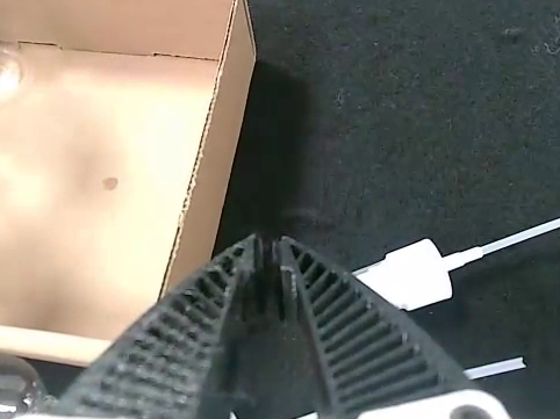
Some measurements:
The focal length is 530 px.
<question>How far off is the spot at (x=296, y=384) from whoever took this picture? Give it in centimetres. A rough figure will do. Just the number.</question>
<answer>20</answer>
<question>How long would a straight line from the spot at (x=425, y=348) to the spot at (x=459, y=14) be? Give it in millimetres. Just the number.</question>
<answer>210</answer>
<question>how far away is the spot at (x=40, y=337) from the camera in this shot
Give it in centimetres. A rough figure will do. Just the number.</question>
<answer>18</answer>
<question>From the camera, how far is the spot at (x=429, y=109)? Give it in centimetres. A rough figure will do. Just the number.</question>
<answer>23</answer>
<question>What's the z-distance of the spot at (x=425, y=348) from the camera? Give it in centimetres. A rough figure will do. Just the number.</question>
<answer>9</answer>
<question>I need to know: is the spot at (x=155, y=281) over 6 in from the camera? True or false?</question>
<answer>true</answer>
